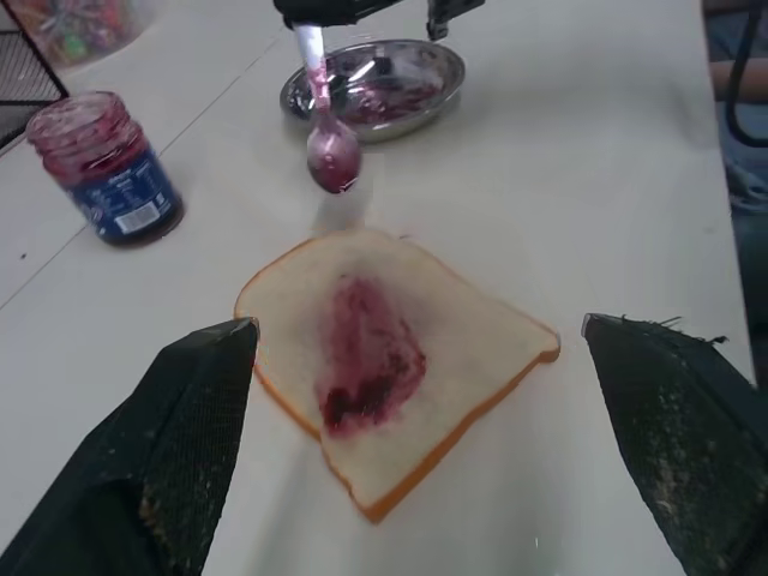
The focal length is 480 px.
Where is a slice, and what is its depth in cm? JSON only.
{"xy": [396, 373], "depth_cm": 20.6}
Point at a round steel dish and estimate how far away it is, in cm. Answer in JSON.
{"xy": [444, 97], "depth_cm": 33.0}
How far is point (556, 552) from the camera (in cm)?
16.2
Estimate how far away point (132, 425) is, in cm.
6.1
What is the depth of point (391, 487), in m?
0.177
